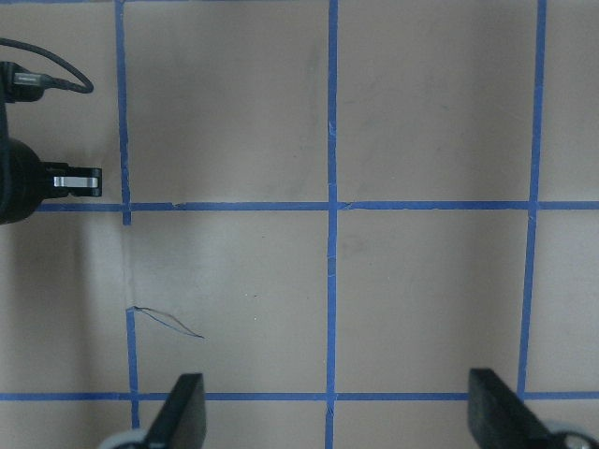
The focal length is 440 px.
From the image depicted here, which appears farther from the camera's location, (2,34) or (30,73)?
(2,34)

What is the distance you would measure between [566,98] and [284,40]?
33.3 cm

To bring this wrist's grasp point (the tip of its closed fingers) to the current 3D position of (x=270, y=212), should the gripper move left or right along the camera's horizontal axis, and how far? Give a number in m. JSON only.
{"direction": "left", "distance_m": 0.048}

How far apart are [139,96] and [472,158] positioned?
0.39 metres

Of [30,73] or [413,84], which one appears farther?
[413,84]

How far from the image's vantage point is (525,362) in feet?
1.78

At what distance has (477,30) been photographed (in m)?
0.49

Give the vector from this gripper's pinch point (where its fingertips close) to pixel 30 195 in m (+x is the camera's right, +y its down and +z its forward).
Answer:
(-0.221, -0.080, 0.175)

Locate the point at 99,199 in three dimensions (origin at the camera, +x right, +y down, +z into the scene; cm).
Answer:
(-24.0, -3.0, 51.7)

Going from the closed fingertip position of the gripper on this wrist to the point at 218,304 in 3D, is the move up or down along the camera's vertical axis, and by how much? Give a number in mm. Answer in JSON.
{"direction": "down", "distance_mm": 40}

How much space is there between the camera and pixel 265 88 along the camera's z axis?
50.2 centimetres

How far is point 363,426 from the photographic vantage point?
1.807 ft

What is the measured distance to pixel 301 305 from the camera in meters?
0.53

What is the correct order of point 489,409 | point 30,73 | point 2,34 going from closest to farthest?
point 489,409 < point 30,73 < point 2,34

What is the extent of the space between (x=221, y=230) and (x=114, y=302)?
159mm

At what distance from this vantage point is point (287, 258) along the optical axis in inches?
20.69

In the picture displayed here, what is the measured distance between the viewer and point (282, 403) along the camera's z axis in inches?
21.55

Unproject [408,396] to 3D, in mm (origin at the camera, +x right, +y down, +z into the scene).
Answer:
(134, 216, 546)

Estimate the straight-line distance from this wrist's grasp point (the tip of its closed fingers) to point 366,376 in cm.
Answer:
41.1

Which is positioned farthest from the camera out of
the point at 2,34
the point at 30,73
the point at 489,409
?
the point at 2,34

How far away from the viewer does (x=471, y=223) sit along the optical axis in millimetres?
521

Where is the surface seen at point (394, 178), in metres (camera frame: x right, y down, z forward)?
(0.110, -0.055, 0.514)

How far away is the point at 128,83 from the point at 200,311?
11.05 inches

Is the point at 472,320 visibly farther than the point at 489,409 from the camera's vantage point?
Yes

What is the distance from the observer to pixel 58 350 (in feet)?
1.77

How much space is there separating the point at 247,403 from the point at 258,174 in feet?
0.94

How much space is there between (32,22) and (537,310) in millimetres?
686
